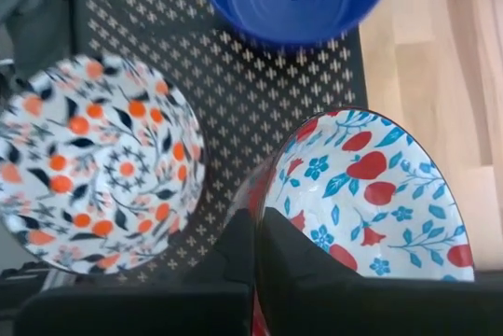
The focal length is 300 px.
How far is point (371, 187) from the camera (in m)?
0.154
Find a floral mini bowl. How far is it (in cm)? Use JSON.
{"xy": [98, 159], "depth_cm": 20.7}
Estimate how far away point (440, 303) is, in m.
0.035
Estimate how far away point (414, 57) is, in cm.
35.0
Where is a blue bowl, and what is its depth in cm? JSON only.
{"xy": [281, 22], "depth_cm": 22.4}
